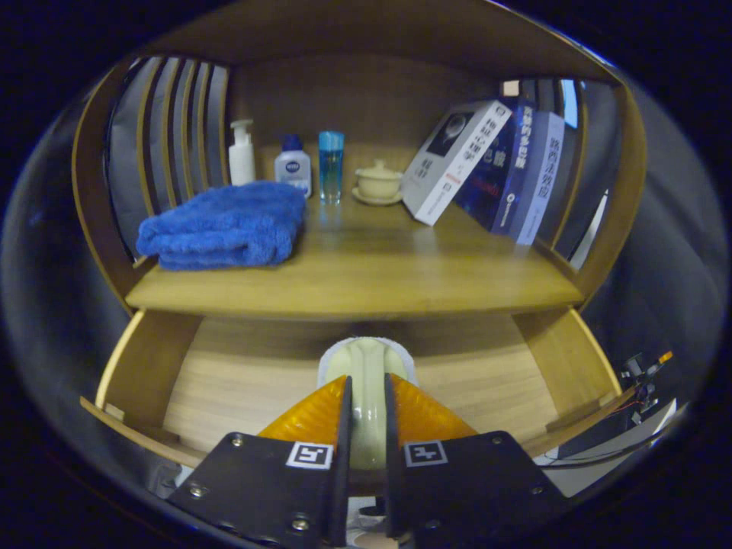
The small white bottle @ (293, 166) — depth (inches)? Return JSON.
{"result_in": 15.4}
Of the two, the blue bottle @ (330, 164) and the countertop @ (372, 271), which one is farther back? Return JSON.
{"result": "blue bottle"}
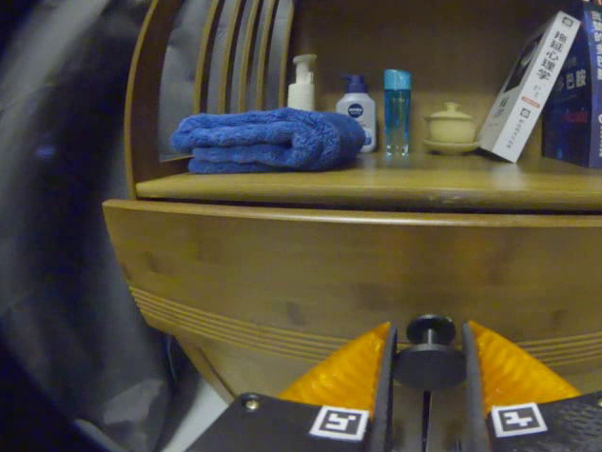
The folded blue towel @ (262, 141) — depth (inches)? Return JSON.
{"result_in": 10.3}
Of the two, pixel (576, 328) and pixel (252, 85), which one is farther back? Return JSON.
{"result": "pixel (252, 85)"}
